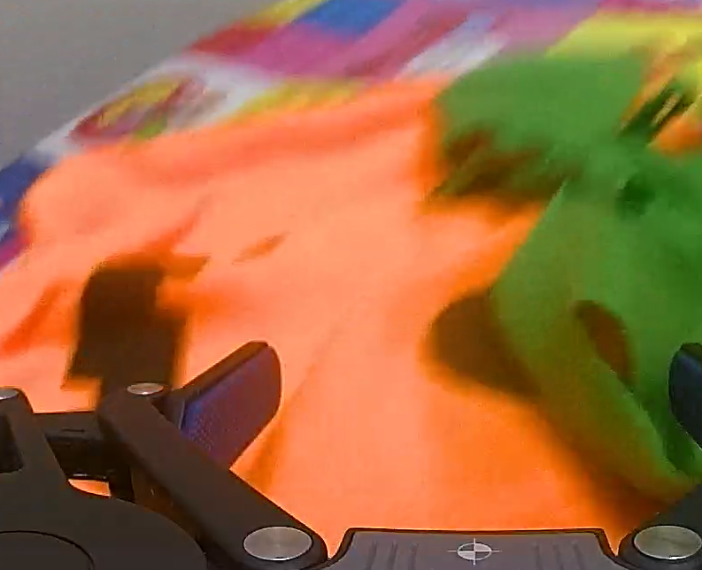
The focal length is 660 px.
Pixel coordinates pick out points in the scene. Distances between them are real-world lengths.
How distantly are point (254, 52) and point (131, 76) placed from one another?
37.8 cm

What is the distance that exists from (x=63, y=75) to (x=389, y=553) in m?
0.93

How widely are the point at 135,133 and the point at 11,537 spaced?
482 mm

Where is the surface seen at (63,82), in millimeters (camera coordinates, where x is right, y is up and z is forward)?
(-417, 265, 844)

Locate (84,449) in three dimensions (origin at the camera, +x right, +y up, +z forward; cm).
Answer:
(-4.0, -2.5, 9.1)

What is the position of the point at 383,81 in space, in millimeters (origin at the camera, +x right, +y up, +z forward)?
(22, 152, 482)

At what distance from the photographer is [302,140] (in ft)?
1.08

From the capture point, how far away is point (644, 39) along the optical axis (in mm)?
437

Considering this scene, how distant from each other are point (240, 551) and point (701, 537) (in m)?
0.05

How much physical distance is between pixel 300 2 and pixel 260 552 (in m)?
0.69

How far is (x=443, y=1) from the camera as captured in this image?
586 millimetres

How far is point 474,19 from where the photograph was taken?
54.5cm

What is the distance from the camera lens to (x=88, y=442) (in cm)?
9.0

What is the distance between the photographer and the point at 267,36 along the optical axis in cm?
61.7

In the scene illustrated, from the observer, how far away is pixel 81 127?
0.56 metres

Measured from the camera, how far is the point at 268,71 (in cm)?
55.2

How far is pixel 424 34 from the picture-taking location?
0.54 m

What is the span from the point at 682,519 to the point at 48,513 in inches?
2.81
